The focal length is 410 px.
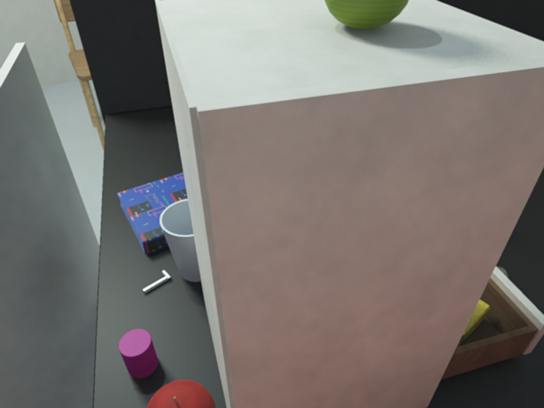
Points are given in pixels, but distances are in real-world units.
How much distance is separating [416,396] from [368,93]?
0.41 m

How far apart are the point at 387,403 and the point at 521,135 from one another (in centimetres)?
34.5

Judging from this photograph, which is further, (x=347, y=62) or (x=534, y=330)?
(x=534, y=330)

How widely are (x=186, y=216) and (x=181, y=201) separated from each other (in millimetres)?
30

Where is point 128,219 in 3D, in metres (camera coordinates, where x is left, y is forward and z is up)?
(0.280, 0.803, -0.031)

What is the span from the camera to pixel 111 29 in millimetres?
1044

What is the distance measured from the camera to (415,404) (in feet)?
1.65

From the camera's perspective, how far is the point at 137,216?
0.77 metres

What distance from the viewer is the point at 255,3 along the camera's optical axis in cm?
36.3

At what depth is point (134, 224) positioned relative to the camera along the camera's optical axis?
2.457ft

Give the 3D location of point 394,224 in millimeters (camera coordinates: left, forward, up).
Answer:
(-85, 286, -14)

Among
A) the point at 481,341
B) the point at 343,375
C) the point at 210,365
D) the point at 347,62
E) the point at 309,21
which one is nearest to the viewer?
the point at 347,62

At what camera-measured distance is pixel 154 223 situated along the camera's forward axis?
0.75 metres

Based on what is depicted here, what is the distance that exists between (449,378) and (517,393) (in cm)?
8.3

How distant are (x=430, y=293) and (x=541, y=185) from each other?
27.80 inches

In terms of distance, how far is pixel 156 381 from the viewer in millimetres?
546

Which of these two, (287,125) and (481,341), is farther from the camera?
(481,341)

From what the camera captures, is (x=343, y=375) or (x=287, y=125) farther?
(x=343, y=375)

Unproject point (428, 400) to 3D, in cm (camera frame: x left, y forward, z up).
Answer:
(-19.1, 50.5, -24.1)

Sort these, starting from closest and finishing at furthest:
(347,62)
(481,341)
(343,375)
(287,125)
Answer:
(287,125) → (347,62) → (343,375) → (481,341)

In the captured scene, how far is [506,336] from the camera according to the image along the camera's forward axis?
51.7 centimetres

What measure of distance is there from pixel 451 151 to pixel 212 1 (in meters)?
0.25

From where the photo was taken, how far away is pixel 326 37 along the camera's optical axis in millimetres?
286
